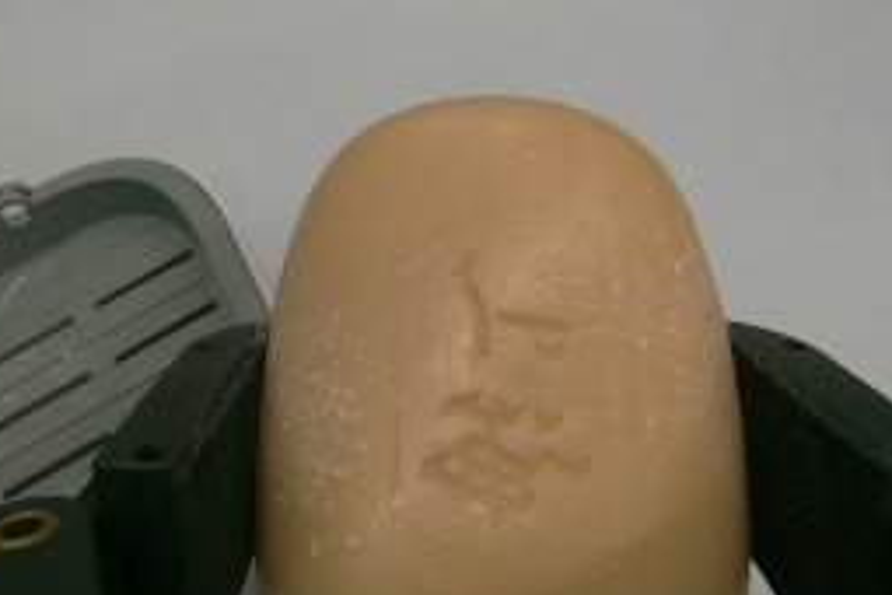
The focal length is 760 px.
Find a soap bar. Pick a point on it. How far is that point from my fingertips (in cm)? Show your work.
Where the fingertips would meet: at (474, 383), depth ≈ 11.4 cm
Soap bar: at (498, 498), depth ≈ 7.0 cm
Ahead = object depth - fingertip depth = 7.0 - 11.4 = -4.4 cm
Right of the fingertips ≈ -0.1 cm
Down from the fingertips ≈ 0.8 cm
Distance = sqrt(ahead^2 + right^2 + down^2) = sqrt((-4.4)^2 + (-0.1)^2 + 0.8^2) = 4.5 cm
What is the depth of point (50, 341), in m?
0.172
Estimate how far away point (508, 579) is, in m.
0.068
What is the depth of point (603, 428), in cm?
7.3
